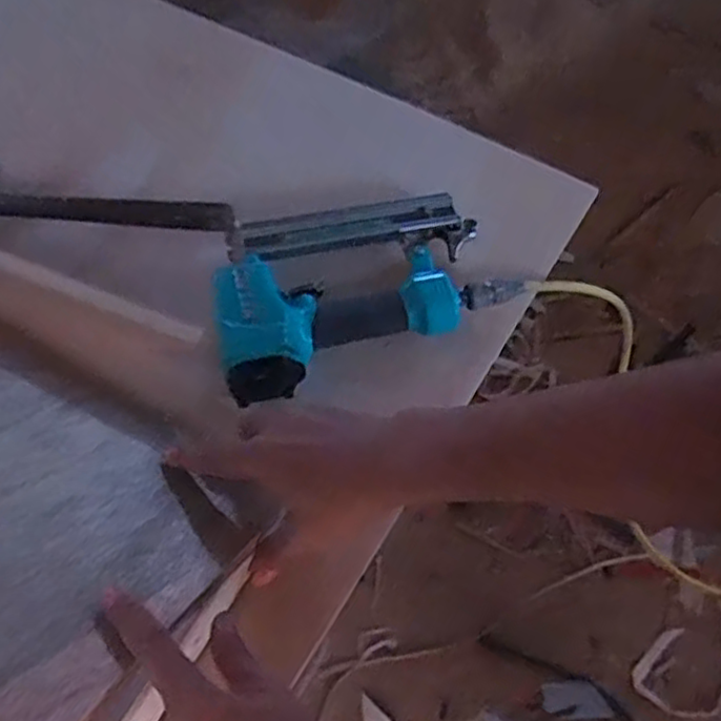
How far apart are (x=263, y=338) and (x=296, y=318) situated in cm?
3.5

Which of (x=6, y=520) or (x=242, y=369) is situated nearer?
(x=6, y=520)

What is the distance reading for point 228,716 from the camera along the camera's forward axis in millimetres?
389

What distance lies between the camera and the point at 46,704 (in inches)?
14.35

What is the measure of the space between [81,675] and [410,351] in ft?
1.09

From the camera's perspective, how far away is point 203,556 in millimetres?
470

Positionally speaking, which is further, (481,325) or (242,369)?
(481,325)

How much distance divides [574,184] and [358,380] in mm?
295

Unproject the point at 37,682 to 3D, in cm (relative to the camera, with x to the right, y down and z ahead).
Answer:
(-16.6, 16.5, 37.1)

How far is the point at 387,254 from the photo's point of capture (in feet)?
2.03

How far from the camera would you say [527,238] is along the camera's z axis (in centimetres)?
77.1

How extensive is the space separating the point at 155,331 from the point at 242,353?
88 millimetres

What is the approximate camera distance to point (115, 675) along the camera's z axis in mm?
383

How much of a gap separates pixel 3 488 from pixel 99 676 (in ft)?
0.49

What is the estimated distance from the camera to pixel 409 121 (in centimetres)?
73.6

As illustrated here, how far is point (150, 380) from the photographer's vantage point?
1.888 ft

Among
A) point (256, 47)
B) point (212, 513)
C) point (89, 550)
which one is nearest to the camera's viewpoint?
point (89, 550)

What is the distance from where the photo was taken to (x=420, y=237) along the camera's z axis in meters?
0.62

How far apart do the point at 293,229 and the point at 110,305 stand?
0.16m

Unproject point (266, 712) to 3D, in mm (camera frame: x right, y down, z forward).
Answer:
(-52, 193, 399)

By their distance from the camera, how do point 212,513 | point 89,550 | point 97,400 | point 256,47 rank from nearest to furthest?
point 89,550 → point 212,513 → point 97,400 → point 256,47

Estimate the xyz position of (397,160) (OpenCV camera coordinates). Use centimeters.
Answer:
(4.0, -21.4, 77.7)

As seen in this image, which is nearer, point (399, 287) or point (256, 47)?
point (399, 287)
